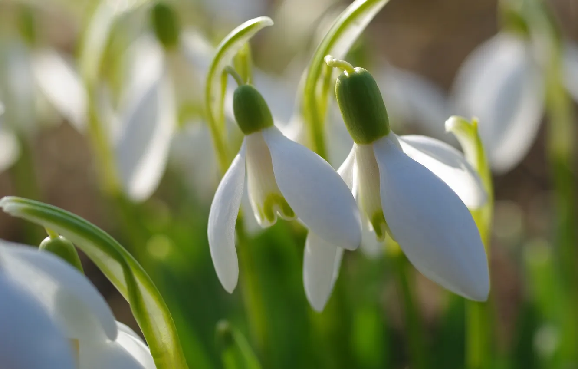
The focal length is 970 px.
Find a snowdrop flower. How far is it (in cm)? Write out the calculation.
Location: (404, 197)
Edges: (329, 57), (468, 298)
Size in the image = sqrt((468 - 329)^2 + (298 - 57)^2) = 278 px
Actual size: about 3.0 cm
Depth = focal length * actual size / size in the image = 970 * 3.0 / 278 = 10.5 cm
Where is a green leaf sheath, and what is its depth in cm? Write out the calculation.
Location: (221, 81)
Edges: (222, 172), (246, 21)
Size in the image = sqrt((246 - 222)^2 + (172 - 21)^2) = 153 px
Actual size: about 1.9 cm
Depth = focal length * actual size / size in the image = 970 * 1.9 / 153 = 12.0 cm
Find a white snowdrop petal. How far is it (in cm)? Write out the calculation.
Location: (431, 224)
Edges: (376, 142), (483, 300)
Size in the image = sqrt((483 - 376)^2 + (300 - 142)^2) = 191 px
Actual size: about 2.0 cm
Depth = focal length * actual size / size in the image = 970 * 2.0 / 191 = 10.2 cm
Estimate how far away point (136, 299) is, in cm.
10.3
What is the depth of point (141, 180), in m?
0.158
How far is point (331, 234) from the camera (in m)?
0.100
